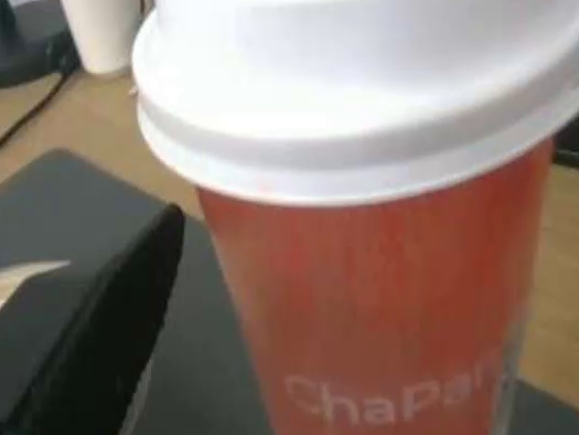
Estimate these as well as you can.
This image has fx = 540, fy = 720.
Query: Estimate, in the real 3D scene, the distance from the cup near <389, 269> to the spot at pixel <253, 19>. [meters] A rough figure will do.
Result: 0.04
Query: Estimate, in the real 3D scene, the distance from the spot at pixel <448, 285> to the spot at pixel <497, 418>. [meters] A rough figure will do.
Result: 0.05
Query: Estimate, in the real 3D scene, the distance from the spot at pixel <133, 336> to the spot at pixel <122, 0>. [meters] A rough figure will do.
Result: 0.50
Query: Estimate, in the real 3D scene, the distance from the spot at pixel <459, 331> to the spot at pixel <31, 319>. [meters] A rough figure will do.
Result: 0.07
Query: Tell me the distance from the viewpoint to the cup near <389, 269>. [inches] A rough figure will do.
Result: 3
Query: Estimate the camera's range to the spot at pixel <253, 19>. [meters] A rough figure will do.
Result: 0.08
